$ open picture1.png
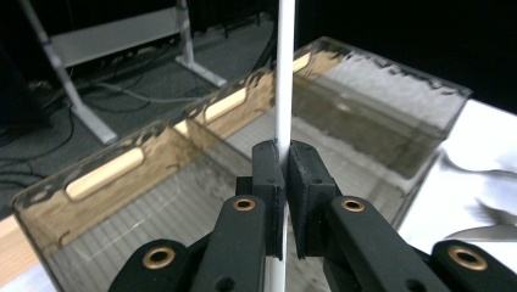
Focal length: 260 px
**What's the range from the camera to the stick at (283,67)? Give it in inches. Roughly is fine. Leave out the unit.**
4

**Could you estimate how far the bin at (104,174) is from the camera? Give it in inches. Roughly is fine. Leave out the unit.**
11

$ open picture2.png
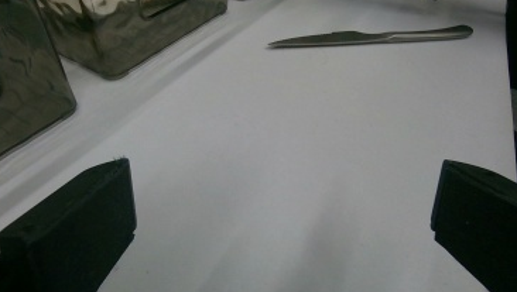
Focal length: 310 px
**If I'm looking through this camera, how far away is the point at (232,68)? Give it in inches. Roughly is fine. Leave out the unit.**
9

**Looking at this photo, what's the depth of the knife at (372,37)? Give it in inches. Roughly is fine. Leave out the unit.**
11

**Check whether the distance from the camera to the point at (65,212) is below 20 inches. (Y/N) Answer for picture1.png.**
Y

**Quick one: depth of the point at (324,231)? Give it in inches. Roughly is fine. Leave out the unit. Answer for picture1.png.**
3

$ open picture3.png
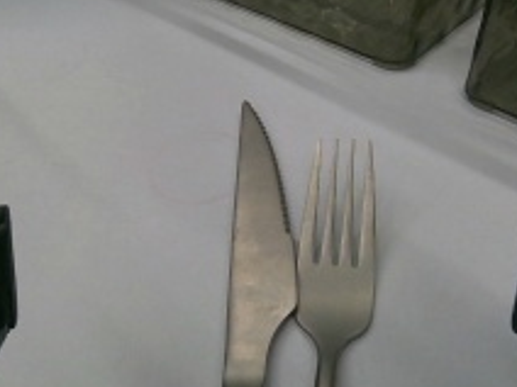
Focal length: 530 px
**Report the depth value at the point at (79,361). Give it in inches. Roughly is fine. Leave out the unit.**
6

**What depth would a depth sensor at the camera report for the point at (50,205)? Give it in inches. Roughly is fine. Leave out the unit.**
8

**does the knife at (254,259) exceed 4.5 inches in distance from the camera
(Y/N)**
Y

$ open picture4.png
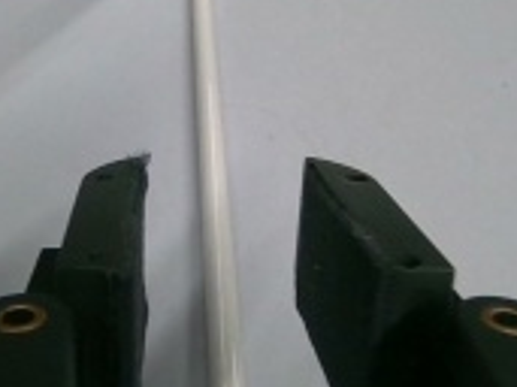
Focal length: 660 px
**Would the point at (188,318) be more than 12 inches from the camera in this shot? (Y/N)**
N

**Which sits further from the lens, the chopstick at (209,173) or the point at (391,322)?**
chopstick at (209,173)

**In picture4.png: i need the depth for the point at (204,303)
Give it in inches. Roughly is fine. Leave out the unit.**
5

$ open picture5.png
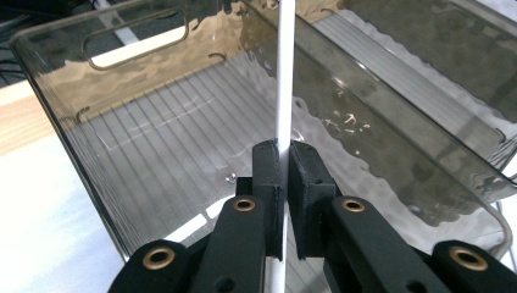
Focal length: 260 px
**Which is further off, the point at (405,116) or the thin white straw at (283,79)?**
point at (405,116)

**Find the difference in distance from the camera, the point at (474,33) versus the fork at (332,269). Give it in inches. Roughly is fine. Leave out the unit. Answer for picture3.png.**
3

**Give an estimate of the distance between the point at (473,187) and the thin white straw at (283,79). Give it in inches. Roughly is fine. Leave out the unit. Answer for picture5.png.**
6

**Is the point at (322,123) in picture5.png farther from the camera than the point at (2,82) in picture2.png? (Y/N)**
Y

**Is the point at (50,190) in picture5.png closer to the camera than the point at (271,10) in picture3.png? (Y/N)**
Y

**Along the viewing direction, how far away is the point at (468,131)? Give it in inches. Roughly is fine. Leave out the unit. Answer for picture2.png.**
9

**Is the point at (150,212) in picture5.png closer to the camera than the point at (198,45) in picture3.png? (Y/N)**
Y

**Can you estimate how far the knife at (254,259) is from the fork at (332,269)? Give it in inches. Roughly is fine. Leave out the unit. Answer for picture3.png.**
1

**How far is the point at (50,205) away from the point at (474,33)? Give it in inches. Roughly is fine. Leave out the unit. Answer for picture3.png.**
8

